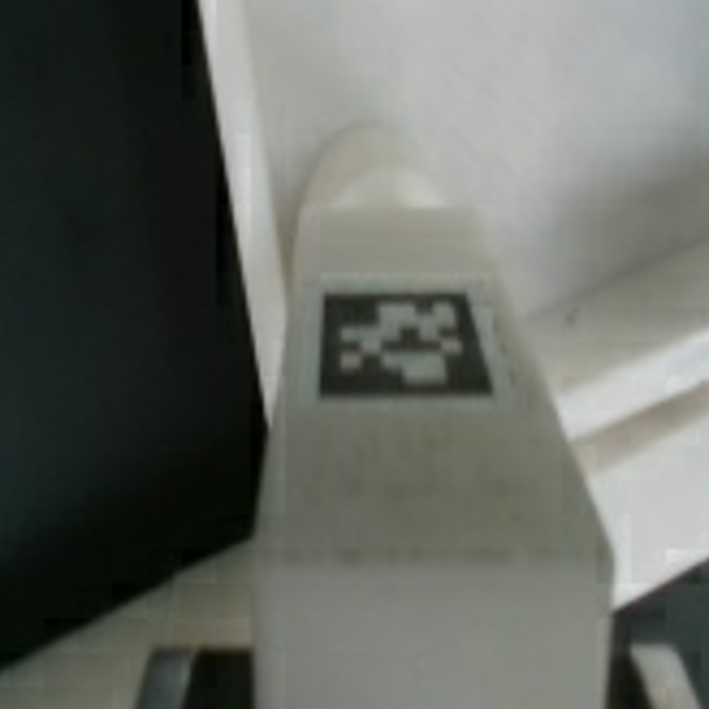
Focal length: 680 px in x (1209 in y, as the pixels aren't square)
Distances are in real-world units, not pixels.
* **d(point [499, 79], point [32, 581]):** 12.8 centimetres.
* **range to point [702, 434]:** 14.8 centimetres.
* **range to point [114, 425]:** 15.9 centimetres.
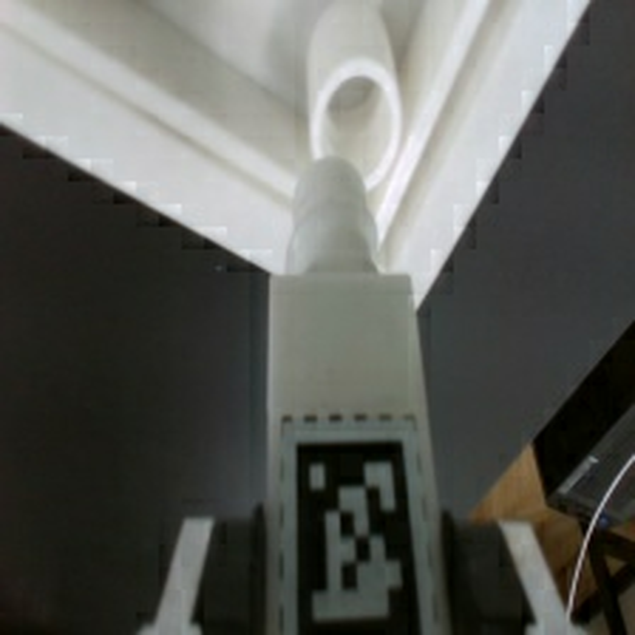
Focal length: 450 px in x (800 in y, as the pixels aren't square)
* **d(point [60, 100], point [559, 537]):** 213.3 centimetres.
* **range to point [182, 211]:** 17.2 centimetres.
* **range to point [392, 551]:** 7.4 centimetres.
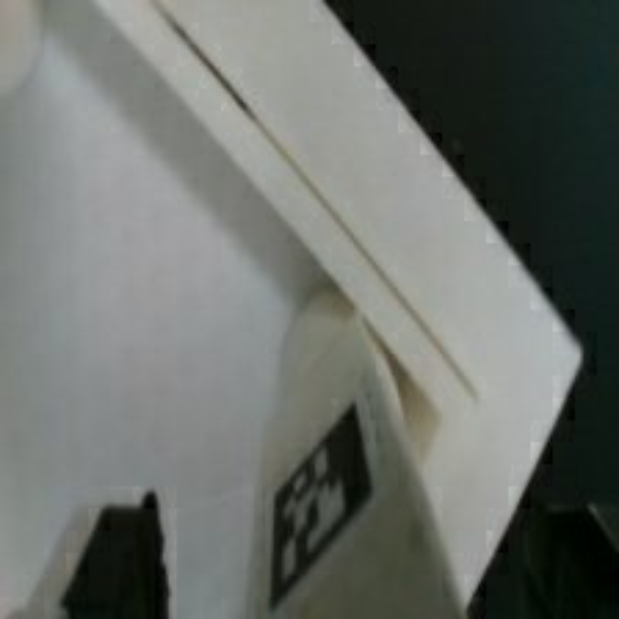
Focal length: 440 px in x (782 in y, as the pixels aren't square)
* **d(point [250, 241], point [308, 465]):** 6.5 centimetres.
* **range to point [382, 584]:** 6.3 centimetres.
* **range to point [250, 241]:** 13.1 centimetres.
